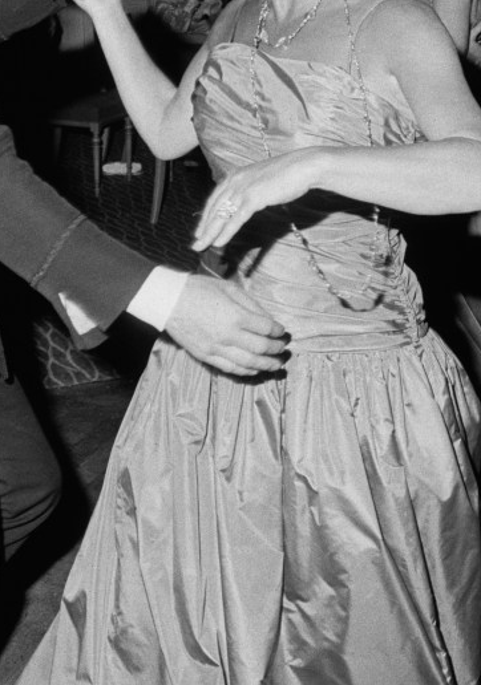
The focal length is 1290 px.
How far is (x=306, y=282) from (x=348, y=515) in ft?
1.08

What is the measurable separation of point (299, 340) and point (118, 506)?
35 cm

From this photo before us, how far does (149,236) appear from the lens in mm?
5508

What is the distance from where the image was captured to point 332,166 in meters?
1.48

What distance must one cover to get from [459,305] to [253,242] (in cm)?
165

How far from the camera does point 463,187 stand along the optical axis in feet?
4.97

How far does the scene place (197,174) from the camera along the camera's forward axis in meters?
6.87

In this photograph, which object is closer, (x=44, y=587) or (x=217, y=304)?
(x=217, y=304)

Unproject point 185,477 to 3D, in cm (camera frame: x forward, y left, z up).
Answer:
(177, 8, -18)

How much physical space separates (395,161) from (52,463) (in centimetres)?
81

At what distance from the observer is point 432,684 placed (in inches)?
68.4

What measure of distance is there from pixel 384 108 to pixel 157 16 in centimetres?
523

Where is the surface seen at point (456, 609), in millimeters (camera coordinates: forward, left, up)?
(1790, -296, -367)

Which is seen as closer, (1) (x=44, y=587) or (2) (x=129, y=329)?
(1) (x=44, y=587)

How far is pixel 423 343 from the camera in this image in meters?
1.84

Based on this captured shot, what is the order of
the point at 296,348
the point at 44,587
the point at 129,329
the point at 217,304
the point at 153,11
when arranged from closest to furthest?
the point at 217,304 < the point at 296,348 < the point at 44,587 < the point at 129,329 < the point at 153,11

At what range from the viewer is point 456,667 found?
182 centimetres

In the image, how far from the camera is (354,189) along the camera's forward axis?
150 cm

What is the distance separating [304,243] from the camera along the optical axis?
5.90 ft

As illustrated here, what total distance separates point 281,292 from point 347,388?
0.17 metres

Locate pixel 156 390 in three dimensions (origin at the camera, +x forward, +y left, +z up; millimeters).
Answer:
(1857, 121, -70)

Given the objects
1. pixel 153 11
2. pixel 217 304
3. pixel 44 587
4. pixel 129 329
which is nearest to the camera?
pixel 217 304

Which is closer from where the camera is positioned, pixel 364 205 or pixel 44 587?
pixel 364 205
